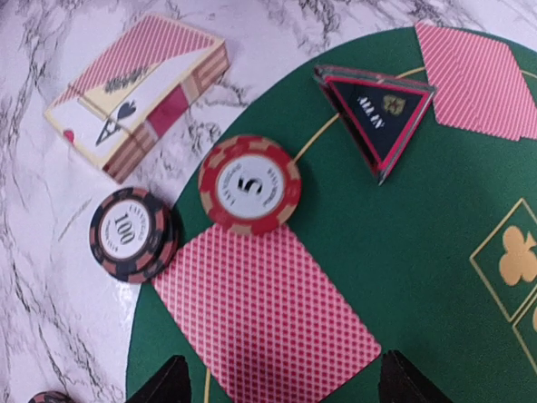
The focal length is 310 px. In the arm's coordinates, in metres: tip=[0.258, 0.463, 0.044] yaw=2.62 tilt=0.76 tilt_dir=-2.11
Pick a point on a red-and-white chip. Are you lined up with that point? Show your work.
Red-and-white chip: pixel (249, 184)
Going straight down, the gripper lands at: (284, 360)
Gap right in the image ~ -0.013 m
Gap up in the image ~ 0.070 m
Image right, in the arm's axes = (cos(yaw), sin(yaw)) = (cos(2.62), sin(2.62)) = (-0.867, 0.498)
Image up, in the arm's axes = (-sin(yaw), cos(yaw)) = (-0.498, -0.867)
Move = gap right * image right + gap up * image up = -0.013 * (-0.867, 0.498) + 0.070 * (-0.498, -0.867) = (-0.024, -0.067) m
Target = tip + move = (0.258, 0.463) + (-0.024, -0.067) = (0.234, 0.396) m
Length of the move = sqrt((-0.024)**2 + (-0.067)**2) = 0.071 m
Lined up (within 0.02 m)? 0.071 >= 0.02, so no
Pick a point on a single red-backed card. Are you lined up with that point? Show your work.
Single red-backed card: pixel (268, 320)
Going straight down, the gripper lands at: (284, 360)
Gap right in the image ~ -0.007 m
Gap up in the image ~ 0.017 m
Image right, in the arm's axes = (cos(yaw), sin(yaw)) = (cos(2.62), sin(2.62)) = (-0.867, 0.498)
Image up, in the arm's axes = (-sin(yaw), cos(yaw)) = (-0.498, -0.867)
Move = gap right * image right + gap up * image up = -0.007 * (-0.867, 0.498) + 0.017 * (-0.498, -0.867) = (-0.002, -0.018) m
Target = tip + move = (0.258, 0.463) + (-0.002, -0.018) = (0.256, 0.445) m
Length of the move = sqrt((-0.002)**2 + (-0.018)**2) = 0.018 m
Lined up (within 0.02 m)? 0.018 < 0.02, so yes
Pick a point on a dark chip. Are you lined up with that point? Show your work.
Dark chip: pixel (131, 234)
Going straight down, the gripper lands at: (284, 360)
Gap right in the image ~ -0.065 m
Gap up in the image ~ 0.050 m
Image right, in the arm's axes = (cos(yaw), sin(yaw)) = (cos(2.62), sin(2.62)) = (-0.867, 0.498)
Image up, in the arm's axes = (-sin(yaw), cos(yaw)) = (-0.498, -0.867)
Move = gap right * image right + gap up * image up = -0.065 * (-0.867, 0.498) + 0.050 * (-0.498, -0.867) = (0.031, -0.076) m
Target = tip + move = (0.258, 0.463) + (0.031, -0.076) = (0.289, 0.387) m
Length of the move = sqrt(0.031**2 + (-0.076)**2) = 0.082 m
Lined up (within 0.02 m)? 0.082 >= 0.02, so no
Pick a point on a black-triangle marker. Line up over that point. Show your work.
Black-triangle marker: pixel (381, 112)
Going straight down, the gripper lands at: (284, 360)
Gap right in the image ~ 0.049 m
Gap up in the image ~ 0.113 m
Image right, in the arm's axes = (cos(yaw), sin(yaw)) = (cos(2.62), sin(2.62)) = (-0.867, 0.498)
Image up, in the arm's axes = (-sin(yaw), cos(yaw)) = (-0.498, -0.867)
Move = gap right * image right + gap up * image up = 0.049 * (-0.867, 0.498) + 0.113 * (-0.498, -0.867) = (-0.099, -0.074) m
Target = tip + move = (0.258, 0.463) + (-0.099, -0.074) = (0.159, 0.389) m
Length of the move = sqrt((-0.099)**2 + (-0.074)**2) = 0.124 m
Already lined up (within 0.02 m)? 0.124 >= 0.02, so no
